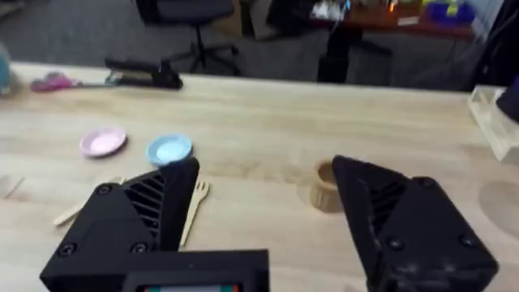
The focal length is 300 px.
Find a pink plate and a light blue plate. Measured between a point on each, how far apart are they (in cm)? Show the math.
Pink plate: pixel (103, 142), depth ≈ 54.8 cm
Light blue plate: pixel (169, 149), depth ≈ 53.3 cm
Gap across the image ≈ 12.7 cm
Depth gap = 54.8 − 53.3 = 1.5 cm
Straight-line distance = √(gap across the image² + depth gap²) = √(12.7² + 1.5²) = 12.8 cm
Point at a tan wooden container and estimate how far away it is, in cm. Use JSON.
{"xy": [326, 186], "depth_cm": 40.1}
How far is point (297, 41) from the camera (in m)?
2.920
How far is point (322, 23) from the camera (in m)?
1.333
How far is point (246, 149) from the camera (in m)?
0.537
